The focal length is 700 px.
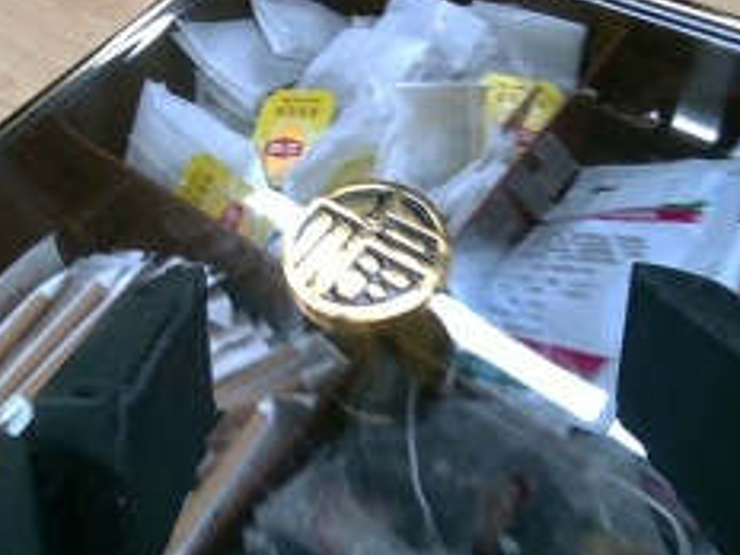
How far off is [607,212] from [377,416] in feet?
0.304

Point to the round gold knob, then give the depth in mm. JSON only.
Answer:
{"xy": [368, 253], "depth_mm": 140}

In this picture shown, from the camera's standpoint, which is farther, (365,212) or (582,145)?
(582,145)

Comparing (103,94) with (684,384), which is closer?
(684,384)

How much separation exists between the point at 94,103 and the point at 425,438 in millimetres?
146

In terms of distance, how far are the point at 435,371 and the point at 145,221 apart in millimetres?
103

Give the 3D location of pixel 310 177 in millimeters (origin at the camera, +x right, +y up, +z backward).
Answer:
(-16, 27, -183)

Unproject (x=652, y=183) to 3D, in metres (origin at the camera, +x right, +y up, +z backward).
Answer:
(0.078, 0.026, -0.193)

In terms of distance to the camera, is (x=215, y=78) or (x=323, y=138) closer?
(x=323, y=138)

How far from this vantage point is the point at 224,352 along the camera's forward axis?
0.166 meters

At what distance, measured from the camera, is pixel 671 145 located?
22.0cm

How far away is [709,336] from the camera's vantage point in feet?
0.266

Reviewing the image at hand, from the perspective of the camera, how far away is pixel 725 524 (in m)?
0.079

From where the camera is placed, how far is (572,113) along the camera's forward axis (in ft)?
0.659

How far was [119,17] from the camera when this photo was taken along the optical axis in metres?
0.319

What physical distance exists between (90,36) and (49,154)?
134mm

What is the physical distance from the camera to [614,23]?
20.6 cm

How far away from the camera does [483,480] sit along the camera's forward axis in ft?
0.443
